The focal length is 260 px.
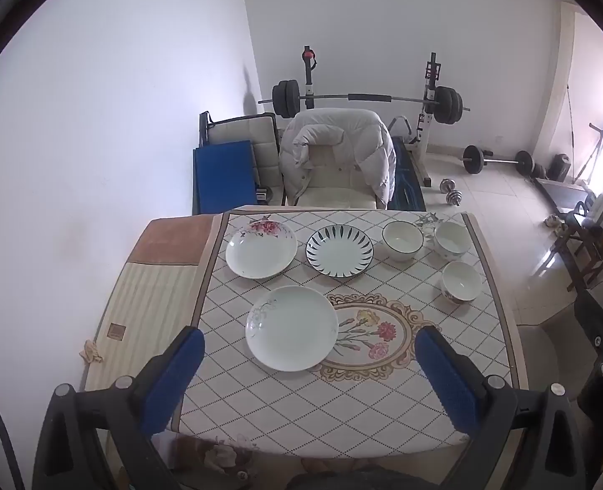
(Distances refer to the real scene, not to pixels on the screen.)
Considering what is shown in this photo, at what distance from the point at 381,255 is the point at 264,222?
365mm

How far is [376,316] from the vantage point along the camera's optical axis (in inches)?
22.31

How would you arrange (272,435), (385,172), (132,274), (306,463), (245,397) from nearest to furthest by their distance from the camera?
(272,435) < (245,397) < (132,274) < (306,463) < (385,172)

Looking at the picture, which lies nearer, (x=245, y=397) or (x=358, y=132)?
(x=245, y=397)

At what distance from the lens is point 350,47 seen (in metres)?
1.639

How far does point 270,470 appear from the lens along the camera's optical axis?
80.5cm

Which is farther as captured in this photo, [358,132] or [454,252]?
[358,132]

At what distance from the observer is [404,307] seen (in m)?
0.570

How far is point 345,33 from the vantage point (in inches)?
60.94

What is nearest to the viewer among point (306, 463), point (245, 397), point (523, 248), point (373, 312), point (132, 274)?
point (245, 397)

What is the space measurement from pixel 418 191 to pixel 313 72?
134.6 cm

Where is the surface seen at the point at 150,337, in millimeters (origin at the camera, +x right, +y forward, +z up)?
(-415, 581, -248)

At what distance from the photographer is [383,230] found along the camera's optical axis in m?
0.668

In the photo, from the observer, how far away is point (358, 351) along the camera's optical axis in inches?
20.43

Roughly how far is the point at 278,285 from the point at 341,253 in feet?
0.625

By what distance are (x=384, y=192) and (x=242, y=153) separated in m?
0.748

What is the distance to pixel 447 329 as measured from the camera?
515 millimetres

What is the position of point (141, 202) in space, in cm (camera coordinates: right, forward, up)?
(-61.1, 83.9, 16.8)

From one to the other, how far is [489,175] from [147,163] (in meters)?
2.785

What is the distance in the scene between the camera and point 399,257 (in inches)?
24.90

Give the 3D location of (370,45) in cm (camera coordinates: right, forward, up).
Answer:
(55.4, 159.8, 165.7)

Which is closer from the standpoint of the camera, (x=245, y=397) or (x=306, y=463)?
(x=245, y=397)

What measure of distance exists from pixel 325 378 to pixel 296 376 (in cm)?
6.3
